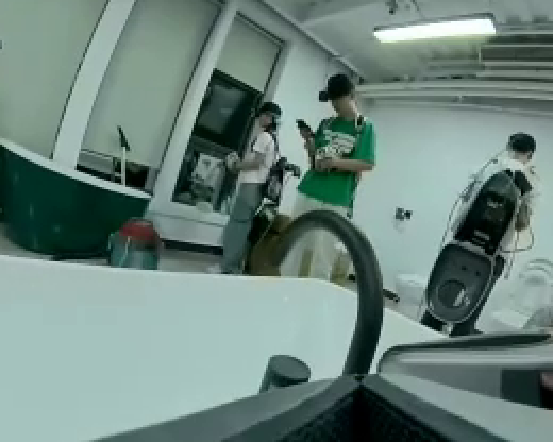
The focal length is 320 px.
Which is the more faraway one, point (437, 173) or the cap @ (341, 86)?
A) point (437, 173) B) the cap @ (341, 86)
A
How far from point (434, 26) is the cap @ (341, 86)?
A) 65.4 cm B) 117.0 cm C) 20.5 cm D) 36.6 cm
B
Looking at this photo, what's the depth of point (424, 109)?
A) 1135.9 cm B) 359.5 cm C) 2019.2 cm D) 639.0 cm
B
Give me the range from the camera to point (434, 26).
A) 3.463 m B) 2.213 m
B
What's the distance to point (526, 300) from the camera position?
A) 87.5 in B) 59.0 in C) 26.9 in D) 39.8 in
A
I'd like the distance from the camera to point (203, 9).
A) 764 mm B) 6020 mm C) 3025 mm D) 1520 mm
C
